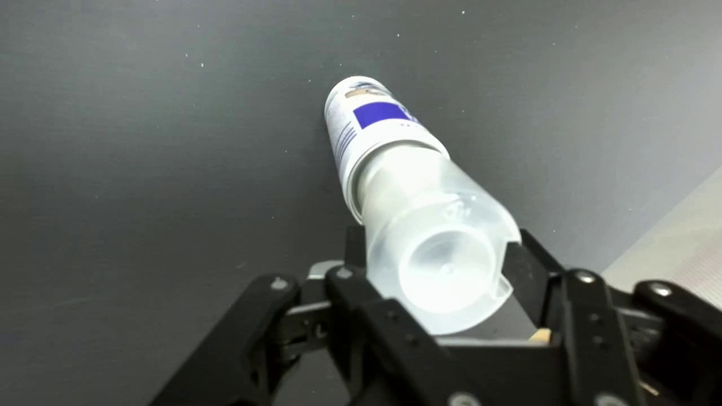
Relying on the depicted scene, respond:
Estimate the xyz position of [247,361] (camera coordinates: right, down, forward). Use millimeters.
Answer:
(-24, 33, 87)

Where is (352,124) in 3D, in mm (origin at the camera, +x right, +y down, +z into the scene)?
(-6, -48, 245)

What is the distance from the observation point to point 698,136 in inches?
16.88

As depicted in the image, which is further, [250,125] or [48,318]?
[48,318]

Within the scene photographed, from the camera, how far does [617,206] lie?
455 mm

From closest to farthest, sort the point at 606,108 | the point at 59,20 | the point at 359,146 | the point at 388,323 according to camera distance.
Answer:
the point at 388,323 → the point at 359,146 → the point at 59,20 → the point at 606,108

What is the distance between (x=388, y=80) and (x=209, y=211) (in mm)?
202

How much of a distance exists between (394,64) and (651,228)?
0.358 meters

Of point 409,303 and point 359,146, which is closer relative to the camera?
point 409,303

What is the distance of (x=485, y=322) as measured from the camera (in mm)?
501

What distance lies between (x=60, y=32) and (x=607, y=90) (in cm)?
46.2

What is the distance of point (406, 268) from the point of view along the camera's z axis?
153mm

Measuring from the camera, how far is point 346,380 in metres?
0.111

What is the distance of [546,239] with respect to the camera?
18.13 inches

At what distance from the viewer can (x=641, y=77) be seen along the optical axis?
1.282 ft

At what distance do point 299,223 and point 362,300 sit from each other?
0.307 meters

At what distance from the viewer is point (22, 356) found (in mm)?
422

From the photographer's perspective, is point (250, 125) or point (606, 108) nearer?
point (250, 125)

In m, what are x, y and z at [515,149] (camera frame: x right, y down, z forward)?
(0.149, -0.055, 0.405)

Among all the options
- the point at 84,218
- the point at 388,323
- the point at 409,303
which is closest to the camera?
the point at 388,323

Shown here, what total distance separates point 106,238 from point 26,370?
0.188m

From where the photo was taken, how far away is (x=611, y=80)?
387mm
